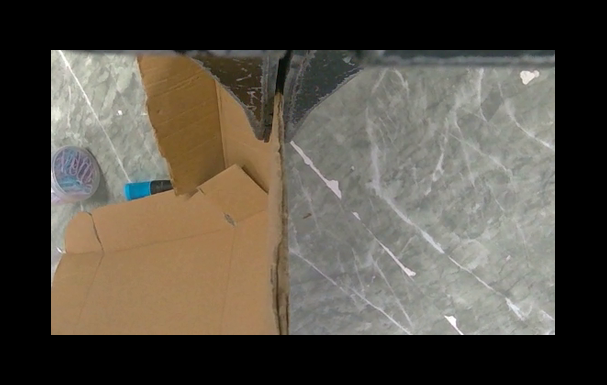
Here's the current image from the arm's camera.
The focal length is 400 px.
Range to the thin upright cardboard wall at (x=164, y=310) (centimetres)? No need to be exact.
35 cm
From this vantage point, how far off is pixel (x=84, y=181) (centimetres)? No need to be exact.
39 cm
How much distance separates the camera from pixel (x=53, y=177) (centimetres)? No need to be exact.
36 cm
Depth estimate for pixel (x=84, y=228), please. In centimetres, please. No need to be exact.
42 cm
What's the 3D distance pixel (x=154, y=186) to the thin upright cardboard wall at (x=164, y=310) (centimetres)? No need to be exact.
13 cm
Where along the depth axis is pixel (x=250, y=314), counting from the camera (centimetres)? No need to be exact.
32 cm
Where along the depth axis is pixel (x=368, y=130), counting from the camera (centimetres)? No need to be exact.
36 cm
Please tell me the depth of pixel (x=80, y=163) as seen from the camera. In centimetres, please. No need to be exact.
39 cm
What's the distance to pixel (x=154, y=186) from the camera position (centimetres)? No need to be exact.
40 cm
